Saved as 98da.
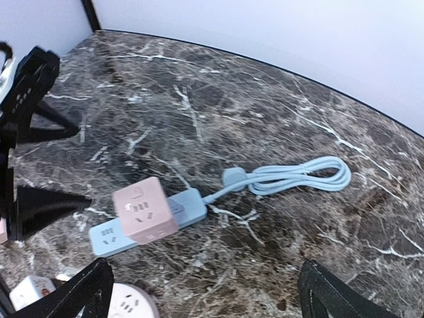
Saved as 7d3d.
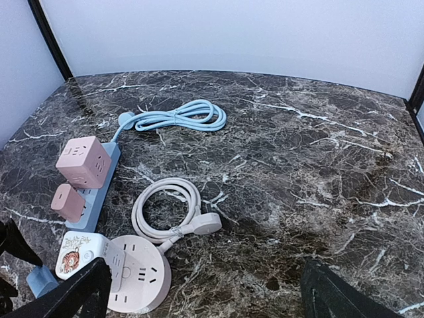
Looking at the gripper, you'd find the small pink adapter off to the left in this shot.
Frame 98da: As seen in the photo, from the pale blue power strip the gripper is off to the right.
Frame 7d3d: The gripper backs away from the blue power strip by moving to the right.
